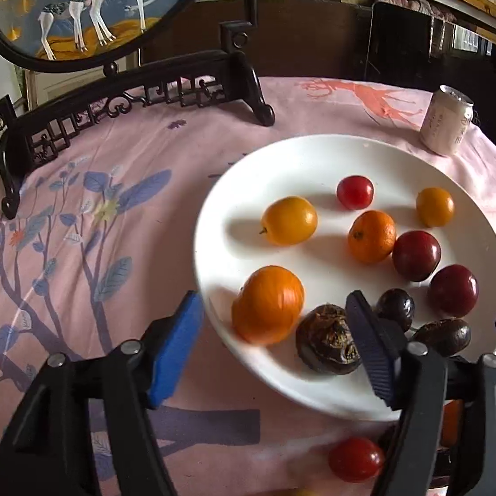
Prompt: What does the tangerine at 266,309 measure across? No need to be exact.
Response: About 3 centimetres.

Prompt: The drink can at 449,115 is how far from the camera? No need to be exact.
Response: About 28 centimetres.

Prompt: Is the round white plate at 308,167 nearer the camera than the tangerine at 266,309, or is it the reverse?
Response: The tangerine.

